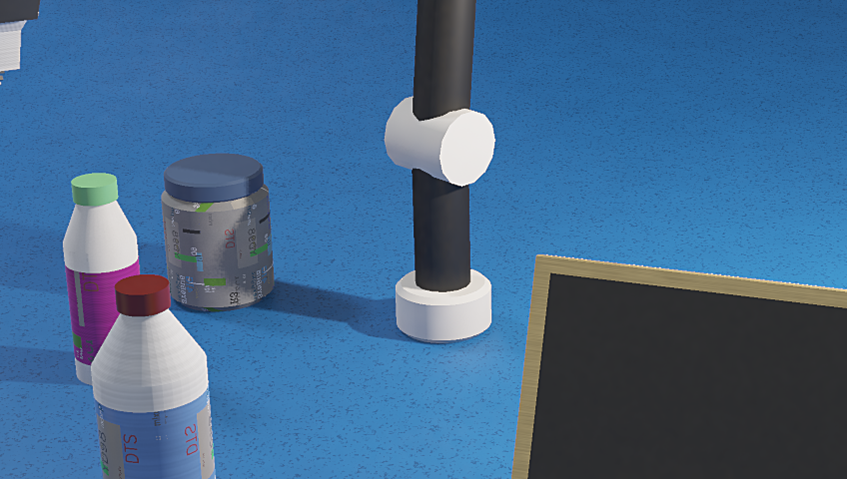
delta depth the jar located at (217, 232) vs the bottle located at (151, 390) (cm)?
33.7
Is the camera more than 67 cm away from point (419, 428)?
yep
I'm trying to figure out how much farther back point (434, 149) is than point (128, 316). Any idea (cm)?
24.0
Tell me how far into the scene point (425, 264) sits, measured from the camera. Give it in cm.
129.4
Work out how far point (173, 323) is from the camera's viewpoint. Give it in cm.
101.3
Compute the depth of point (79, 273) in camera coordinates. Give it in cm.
122.1
